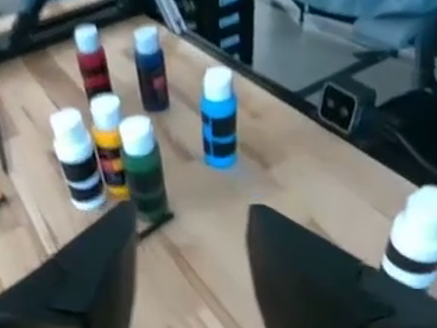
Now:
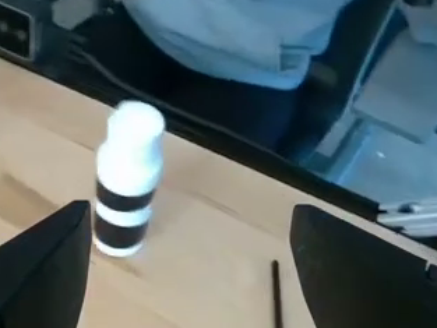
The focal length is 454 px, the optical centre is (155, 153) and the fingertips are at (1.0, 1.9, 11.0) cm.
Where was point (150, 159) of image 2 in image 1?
out of view
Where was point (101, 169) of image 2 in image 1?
[394, 234]
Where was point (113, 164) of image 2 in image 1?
[406, 232]
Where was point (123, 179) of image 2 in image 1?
[412, 246]
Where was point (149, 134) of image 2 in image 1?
out of view
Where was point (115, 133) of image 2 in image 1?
[413, 208]
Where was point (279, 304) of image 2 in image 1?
out of view
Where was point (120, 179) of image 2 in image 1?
[410, 245]
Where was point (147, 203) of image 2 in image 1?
[430, 271]
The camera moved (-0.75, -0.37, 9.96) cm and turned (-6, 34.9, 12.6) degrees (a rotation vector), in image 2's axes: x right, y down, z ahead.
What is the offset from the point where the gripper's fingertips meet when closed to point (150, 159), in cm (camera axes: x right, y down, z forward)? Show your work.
Same point in image 1: out of view, so can't triangulate
Depth ~ 22.2 cm
Right of the camera = (x - centre x) * depth / focal length = (150 - 155) * 22.2 / 454 = -0.2 cm
Down from the camera = (y - centre y) * depth / focal length = (159 - 153) * 22.2 / 454 = 0.3 cm
From the fingertips = (right, down, depth) - fingertips = (-0.2, 0.3, 22.2) - (1.0, 1.9, 11.0) = (-1.2, -1.6, 11.2) cm
Between the fingers? no
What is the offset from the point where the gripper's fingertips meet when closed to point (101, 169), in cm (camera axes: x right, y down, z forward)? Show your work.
Same point in image 1: (394, 234)
Lens distortion: small
Without the rotation = (394, 234) rotated by (6, -34.9, -12.6) degrees = (104, 160)
Disparity in y = 160 - 169 = -9 px, too small to triangulate
Depth ~ 22.9 cm
Right of the camera = (x - centre x) * depth / focal length = (101 - 155) * 22.9 / 454 = -2.7 cm
Down from the camera = (y - centre y) * depth / focal length = (169 - 153) * 22.9 / 454 = 0.8 cm
From the fingertips = (right, down, depth) - fingertips = (-2.7, 0.8, 22.9) - (1.0, 1.9, 11.0) = (-3.7, -1.1, 11.9) cm
Between the fingers? no
